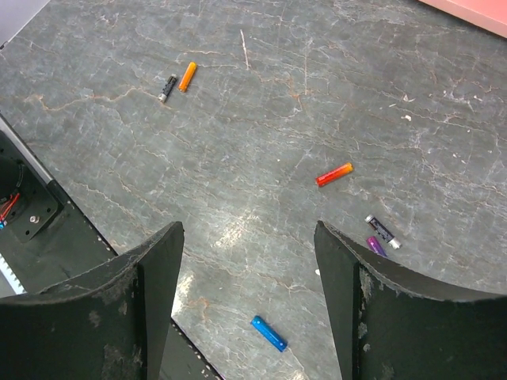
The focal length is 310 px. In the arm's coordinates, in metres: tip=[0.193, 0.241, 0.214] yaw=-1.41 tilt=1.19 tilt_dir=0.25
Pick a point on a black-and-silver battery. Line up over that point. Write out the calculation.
Black-and-silver battery: pixel (372, 221)
Where the gripper would land: (288, 260)
Gap right in the picture ≈ 0.091 m
Gap up in the picture ≈ 0.036 m
Picture right, in the arm's axes = (cos(yaw), sin(yaw)) = (cos(-1.41), sin(-1.41)) = (0.160, -0.987)
Picture up, in the arm's axes = (-sin(yaw), cos(yaw)) = (0.987, 0.160)
Move = gap right * picture right + gap up * picture up = 0.091 * (0.160, -0.987) + 0.036 * (0.987, 0.160) = (0.050, -0.084) m
Target = tip + move = (0.193, 0.241) + (0.050, -0.084) = (0.243, 0.157) m
Length of the move = sqrt(0.050^2 + (-0.084)^2) = 0.098 m
Lined up to begin with (within 0.02 m)? 0.098 >= 0.02, so no
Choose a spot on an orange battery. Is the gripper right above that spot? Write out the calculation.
Orange battery: pixel (347, 168)
Where the gripper would land: (288, 260)
Gap right in the picture ≈ 0.070 m
Gap up in the picture ≈ 0.097 m
Picture right, in the arm's axes = (cos(yaw), sin(yaw)) = (cos(-1.41), sin(-1.41)) = (0.160, -0.987)
Picture up, in the arm's axes = (-sin(yaw), cos(yaw)) = (0.987, 0.160)
Move = gap right * picture right + gap up * picture up = 0.070 * (0.160, -0.987) + 0.097 * (0.987, 0.160) = (0.107, -0.054) m
Target = tip + move = (0.193, 0.241) + (0.107, -0.054) = (0.300, 0.187) m
Length of the move = sqrt(0.107^2 + (-0.054)^2) = 0.120 m
Lined up (within 0.02 m)? 0.120 >= 0.02, so no
